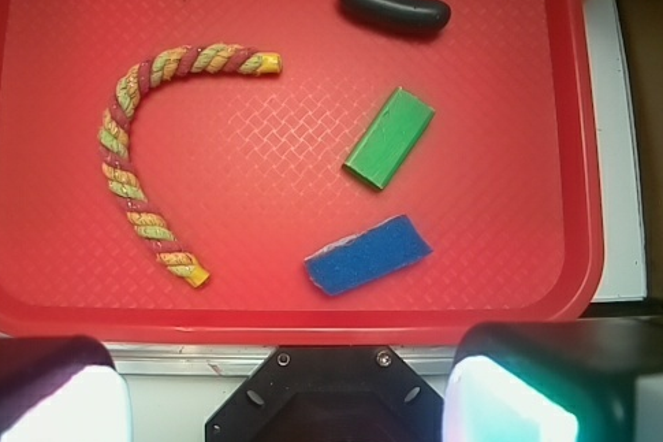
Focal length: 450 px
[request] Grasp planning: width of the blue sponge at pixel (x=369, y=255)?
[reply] That'd be about 2.9 centimeters.
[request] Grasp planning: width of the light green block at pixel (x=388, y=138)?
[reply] That'd be about 3.1 centimeters.
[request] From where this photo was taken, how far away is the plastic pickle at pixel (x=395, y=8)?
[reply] The plastic pickle at pixel (x=395, y=8) sits about 28.7 centimeters away.
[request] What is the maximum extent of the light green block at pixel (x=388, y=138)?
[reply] Estimated 6.1 centimeters.
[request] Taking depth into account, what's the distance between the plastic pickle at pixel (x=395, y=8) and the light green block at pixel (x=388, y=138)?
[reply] Just about 8.6 centimeters.
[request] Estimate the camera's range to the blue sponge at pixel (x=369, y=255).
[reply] 27.3 centimeters, roughly.
